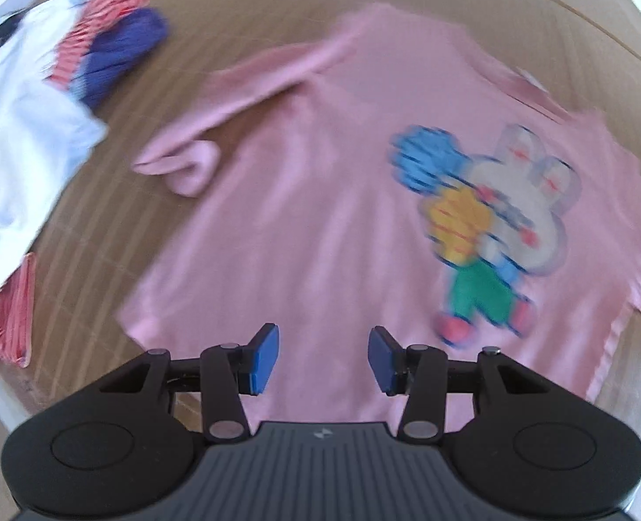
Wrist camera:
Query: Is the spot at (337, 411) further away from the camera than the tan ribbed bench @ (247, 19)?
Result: no
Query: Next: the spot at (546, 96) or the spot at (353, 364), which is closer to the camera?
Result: The spot at (353, 364) is closer.
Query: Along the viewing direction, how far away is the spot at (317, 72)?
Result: The spot at (317, 72) sits about 30.7 cm away.
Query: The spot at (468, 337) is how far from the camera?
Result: Around 22.3 cm.
